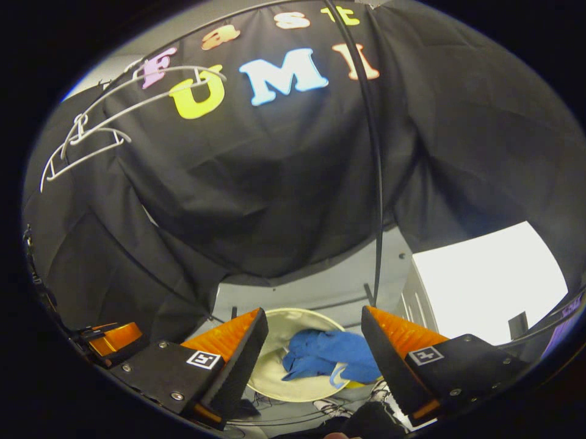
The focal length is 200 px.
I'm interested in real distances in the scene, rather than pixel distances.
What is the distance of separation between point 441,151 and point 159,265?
1.66m

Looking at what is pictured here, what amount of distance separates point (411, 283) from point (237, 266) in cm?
105.1

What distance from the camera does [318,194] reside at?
0.98 m

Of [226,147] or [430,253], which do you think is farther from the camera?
[226,147]

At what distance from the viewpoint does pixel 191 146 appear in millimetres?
858

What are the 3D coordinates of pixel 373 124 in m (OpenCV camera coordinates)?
(0.144, -0.204, 0.302)

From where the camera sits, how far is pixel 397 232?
121.4cm

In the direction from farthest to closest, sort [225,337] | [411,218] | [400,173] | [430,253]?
[411,218]
[400,173]
[430,253]
[225,337]

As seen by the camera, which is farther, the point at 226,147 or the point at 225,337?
the point at 226,147

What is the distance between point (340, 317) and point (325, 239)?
51.2 cm

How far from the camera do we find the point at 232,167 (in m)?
0.88

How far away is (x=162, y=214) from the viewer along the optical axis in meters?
0.98

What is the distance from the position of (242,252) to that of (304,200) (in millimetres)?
523

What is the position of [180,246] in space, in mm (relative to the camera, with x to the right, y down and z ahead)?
(-730, 190, 1102)

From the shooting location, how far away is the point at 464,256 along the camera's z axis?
37.3 centimetres

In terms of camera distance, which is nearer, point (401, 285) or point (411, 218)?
point (401, 285)

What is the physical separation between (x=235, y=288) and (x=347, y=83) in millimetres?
1479

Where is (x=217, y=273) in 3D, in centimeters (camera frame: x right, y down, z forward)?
(-53.8, 42.3, 126.1)

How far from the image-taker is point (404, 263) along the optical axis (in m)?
1.00

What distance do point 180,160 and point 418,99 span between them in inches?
48.95

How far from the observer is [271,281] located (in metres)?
1.17

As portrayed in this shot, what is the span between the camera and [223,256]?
1188 mm

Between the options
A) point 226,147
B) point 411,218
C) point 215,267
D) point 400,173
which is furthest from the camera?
point 215,267
